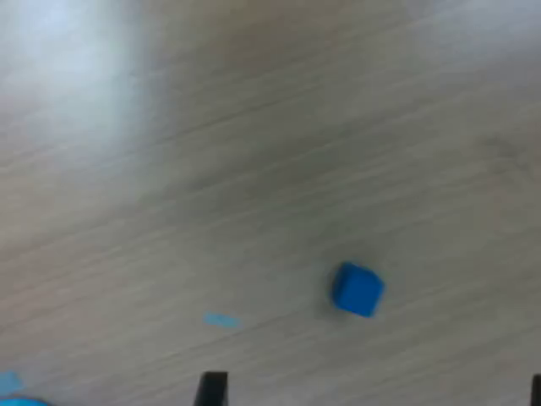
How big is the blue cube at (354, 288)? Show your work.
Real span ≈ 3.2 cm
Edge pixels: (335, 281), (380, 298)
Span in pixels = sqrt((380 - 335)^2 + (298 - 281)^2) = 48 px
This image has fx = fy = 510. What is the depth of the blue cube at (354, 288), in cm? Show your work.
Distance from the camera = focal length * real span / span in pixels = 510 * 3.2 / 48 = 34.0 cm
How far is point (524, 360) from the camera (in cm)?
38.4
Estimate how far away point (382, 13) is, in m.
0.328
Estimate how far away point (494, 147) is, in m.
0.350
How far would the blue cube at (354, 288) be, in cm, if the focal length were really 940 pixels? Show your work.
Distance from the camera = focal length * real span / span in pixels = 940 * 3.2 / 48 = 62.7 cm
